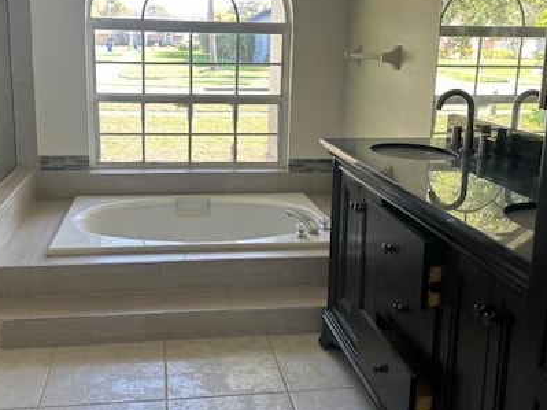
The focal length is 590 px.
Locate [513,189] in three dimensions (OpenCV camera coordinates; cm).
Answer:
(70, -5, 176)

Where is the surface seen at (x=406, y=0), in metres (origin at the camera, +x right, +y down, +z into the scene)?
(0.66, -1.02, 2.91)

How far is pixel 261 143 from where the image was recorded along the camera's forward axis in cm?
393

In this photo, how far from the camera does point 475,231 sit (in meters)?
1.36

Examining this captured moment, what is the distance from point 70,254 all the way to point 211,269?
26.3 inches

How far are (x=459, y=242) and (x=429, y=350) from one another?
36cm

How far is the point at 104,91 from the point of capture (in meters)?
3.64

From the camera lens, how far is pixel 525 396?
1198mm

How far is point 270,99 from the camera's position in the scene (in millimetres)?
3852

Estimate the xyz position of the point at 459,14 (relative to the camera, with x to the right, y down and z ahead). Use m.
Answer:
(0.78, -0.80, 2.46)

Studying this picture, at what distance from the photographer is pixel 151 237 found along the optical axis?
355 cm

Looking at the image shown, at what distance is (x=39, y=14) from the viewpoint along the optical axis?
132 inches

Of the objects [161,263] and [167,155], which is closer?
[161,263]

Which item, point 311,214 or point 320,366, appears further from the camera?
point 311,214

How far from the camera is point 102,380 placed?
2.28 m

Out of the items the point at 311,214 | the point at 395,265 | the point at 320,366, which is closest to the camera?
the point at 395,265

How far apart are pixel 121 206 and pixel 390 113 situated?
165cm

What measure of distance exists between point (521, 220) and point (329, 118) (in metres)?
2.50

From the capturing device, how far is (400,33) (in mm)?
2983

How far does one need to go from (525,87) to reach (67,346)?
207 cm

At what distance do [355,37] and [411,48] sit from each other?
2.70ft

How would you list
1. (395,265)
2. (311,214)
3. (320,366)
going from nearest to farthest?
(395,265) → (320,366) → (311,214)

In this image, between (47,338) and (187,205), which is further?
(187,205)
